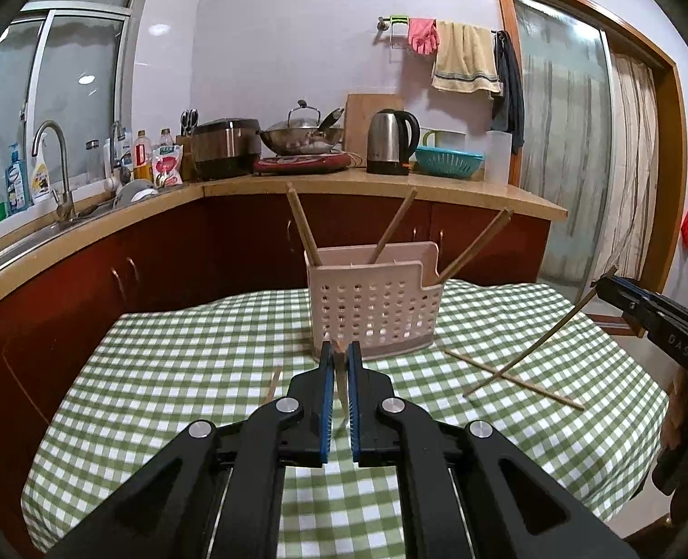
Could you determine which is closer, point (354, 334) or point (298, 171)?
point (354, 334)

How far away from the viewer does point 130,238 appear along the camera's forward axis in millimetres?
559

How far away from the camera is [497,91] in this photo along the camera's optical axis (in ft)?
2.732

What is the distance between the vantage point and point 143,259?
0.611 meters

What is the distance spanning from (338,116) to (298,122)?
7.56 inches

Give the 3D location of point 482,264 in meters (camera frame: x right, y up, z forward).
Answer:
(0.397, 0.042, 0.735)

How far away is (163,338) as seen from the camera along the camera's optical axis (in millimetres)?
403

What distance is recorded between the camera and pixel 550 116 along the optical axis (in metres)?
1.060

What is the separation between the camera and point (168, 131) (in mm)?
924

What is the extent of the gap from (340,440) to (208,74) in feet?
5.738

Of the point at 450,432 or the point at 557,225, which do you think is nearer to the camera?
the point at 450,432

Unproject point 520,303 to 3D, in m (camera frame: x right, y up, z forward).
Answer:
(0.379, -0.050, 0.515)

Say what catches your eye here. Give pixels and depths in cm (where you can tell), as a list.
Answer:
- counter (387,183): 69.1 cm
- pale pink perforated utensil holder (370,301): 34.0 cm
- wooden chopstick (341,389)

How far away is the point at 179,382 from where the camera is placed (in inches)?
12.58

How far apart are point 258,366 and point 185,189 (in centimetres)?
69.7

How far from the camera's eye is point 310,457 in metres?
0.060

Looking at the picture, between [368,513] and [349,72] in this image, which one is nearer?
[368,513]

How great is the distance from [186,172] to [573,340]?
137.8 cm
